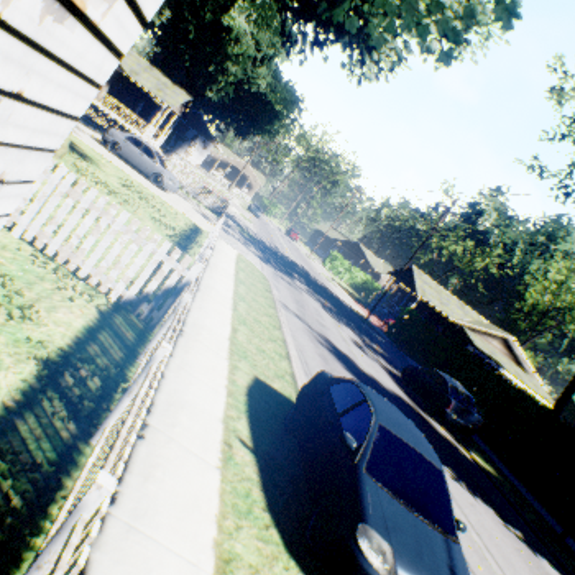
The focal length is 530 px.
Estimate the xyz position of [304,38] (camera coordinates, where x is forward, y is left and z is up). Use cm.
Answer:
(1601, -53, 797)

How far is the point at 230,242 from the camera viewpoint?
1118 inches

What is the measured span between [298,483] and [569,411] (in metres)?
84.5

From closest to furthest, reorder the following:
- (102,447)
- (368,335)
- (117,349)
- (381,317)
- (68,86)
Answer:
(68,86)
(102,447)
(117,349)
(368,335)
(381,317)

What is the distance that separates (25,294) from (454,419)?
18264 millimetres

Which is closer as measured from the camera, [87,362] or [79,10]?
[79,10]

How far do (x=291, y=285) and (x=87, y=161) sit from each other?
13522 mm

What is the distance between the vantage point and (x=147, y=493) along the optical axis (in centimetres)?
546

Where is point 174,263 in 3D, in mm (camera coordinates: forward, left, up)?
(9399, 2036, 468)

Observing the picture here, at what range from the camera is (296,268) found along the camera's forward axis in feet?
139

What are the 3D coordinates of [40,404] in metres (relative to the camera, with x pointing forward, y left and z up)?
(5.64, 2.62, -1.21)

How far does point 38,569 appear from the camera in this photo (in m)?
3.19

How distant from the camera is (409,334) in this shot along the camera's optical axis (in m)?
42.1

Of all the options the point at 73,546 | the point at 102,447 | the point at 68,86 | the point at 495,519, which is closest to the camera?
the point at 68,86

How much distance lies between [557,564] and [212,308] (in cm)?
1141

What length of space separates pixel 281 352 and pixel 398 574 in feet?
28.1

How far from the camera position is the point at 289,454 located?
8.76 meters

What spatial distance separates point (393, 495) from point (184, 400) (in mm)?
3120

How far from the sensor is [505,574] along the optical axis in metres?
11.2

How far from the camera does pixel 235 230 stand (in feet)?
118

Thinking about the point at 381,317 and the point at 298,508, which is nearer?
the point at 298,508

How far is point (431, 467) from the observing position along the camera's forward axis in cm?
782

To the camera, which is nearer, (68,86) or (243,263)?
(68,86)
